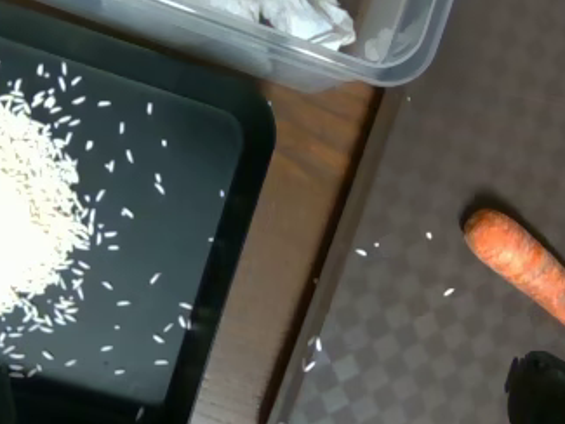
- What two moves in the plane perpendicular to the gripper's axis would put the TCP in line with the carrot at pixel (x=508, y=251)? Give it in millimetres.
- It's 130 millimetres right and 86 millimetres down in the gripper's frame.
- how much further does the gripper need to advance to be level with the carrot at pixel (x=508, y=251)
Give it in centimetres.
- 17.6 centimetres forward.
